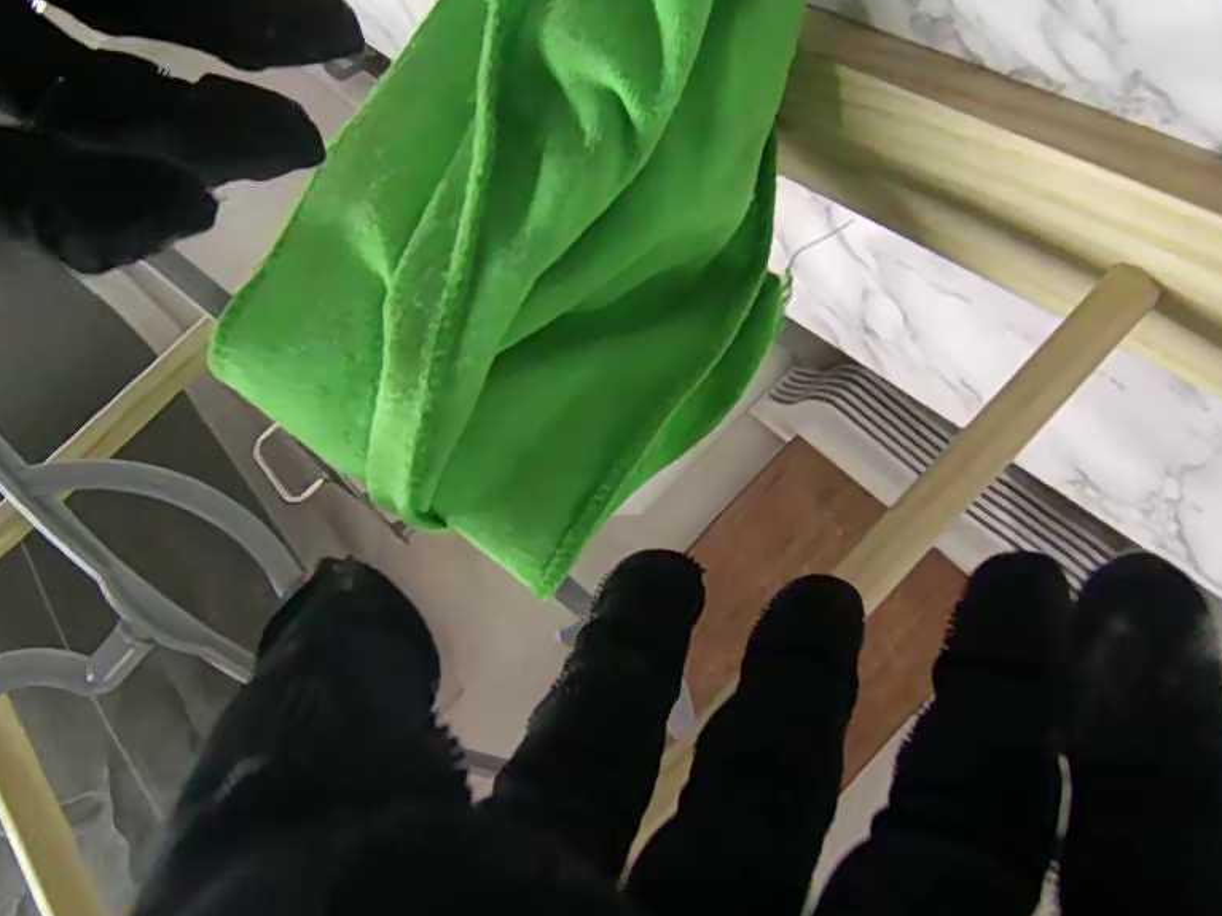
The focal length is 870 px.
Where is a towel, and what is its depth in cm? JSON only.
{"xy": [502, 319], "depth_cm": 24.5}
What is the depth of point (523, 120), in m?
0.24
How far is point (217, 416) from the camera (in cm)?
70.5
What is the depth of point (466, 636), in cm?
56.5
